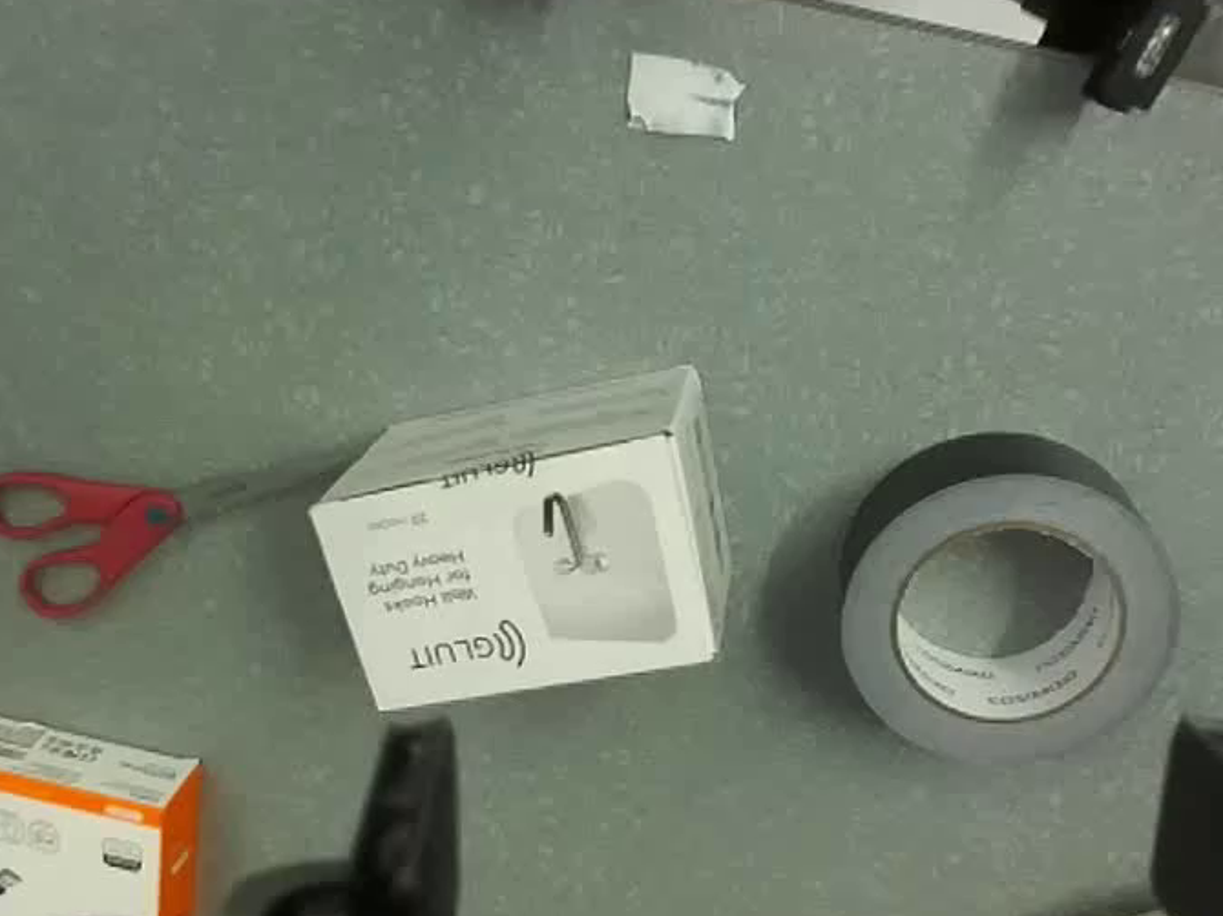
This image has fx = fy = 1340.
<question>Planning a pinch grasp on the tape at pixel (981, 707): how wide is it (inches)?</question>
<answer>Approximately 4.5 inches</answer>
